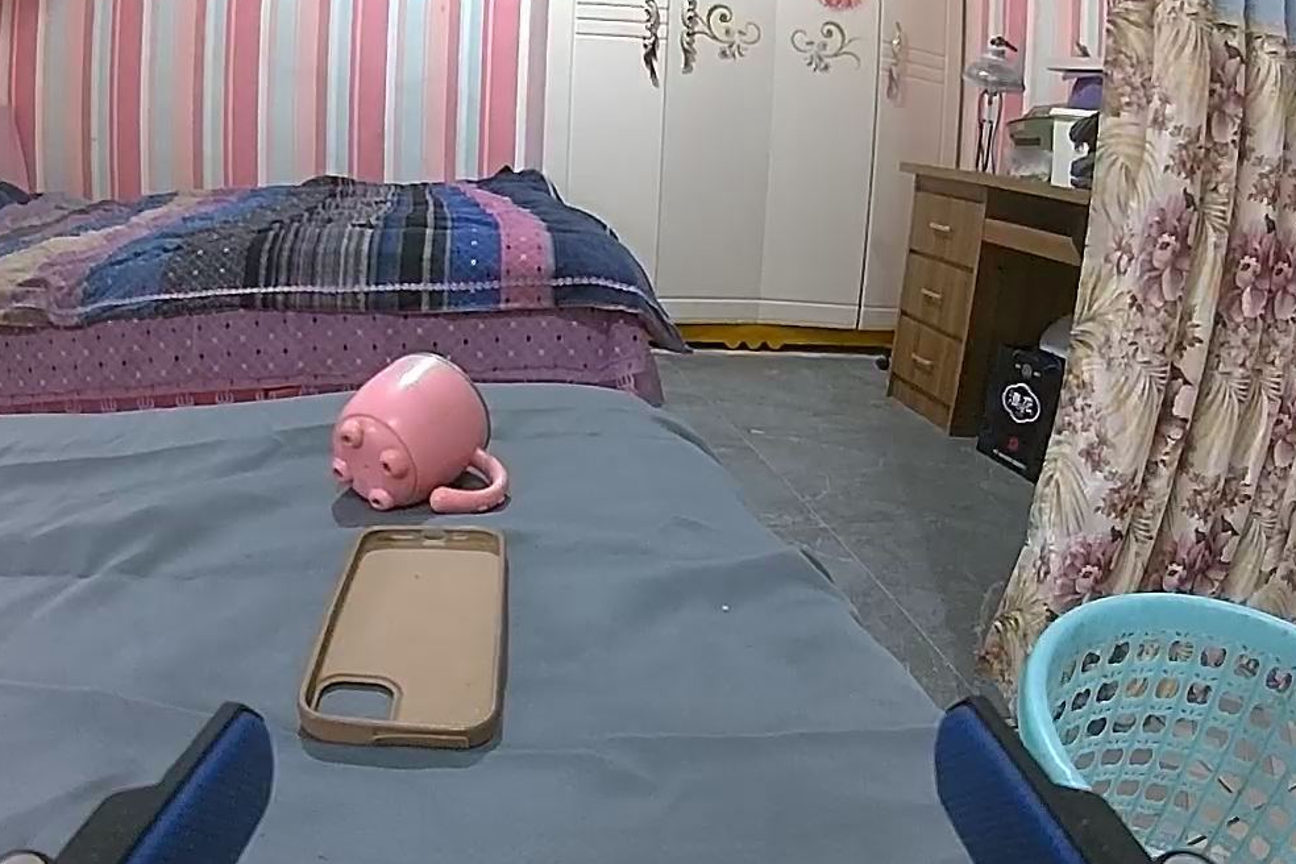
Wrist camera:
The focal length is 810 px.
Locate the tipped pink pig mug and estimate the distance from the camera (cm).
(414, 430), 43.4 cm

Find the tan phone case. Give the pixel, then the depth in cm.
(410, 634), 33.3 cm

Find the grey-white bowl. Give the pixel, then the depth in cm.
I can't see the grey-white bowl here.

